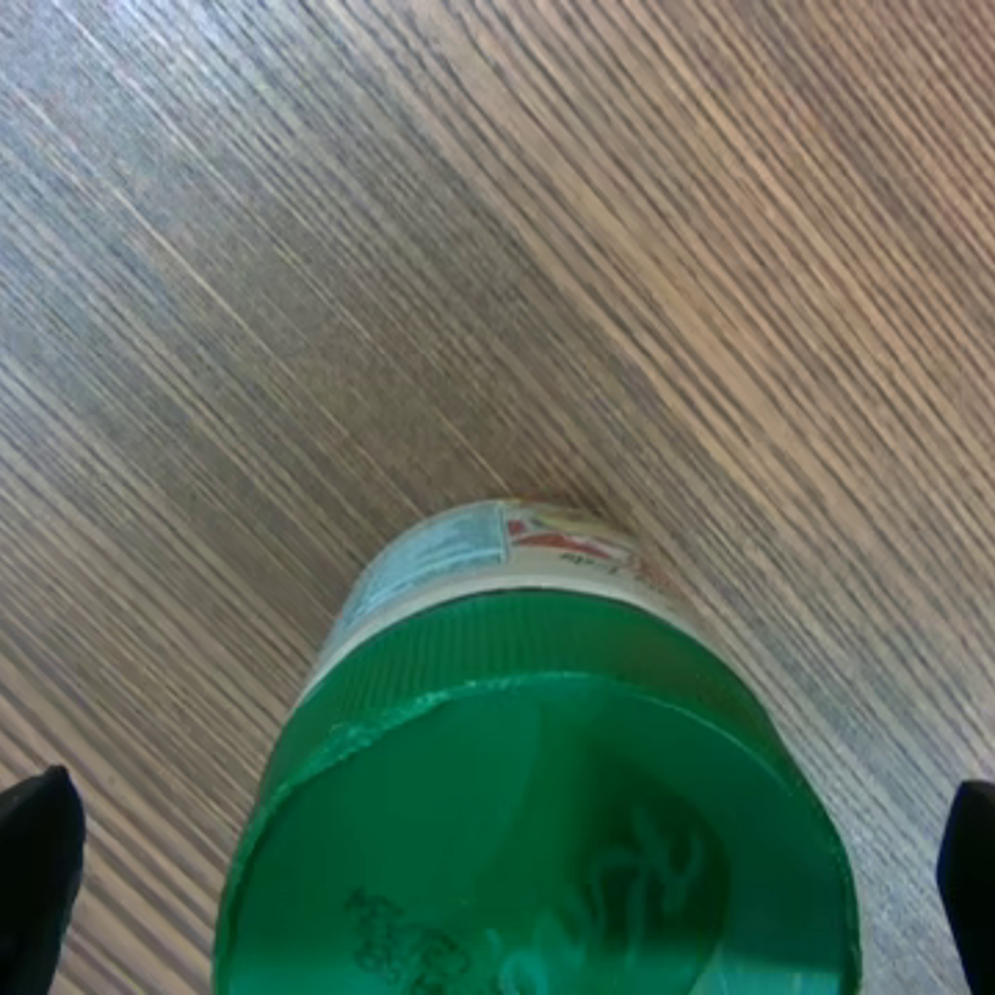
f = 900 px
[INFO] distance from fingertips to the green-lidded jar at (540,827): 1.1 centimetres.
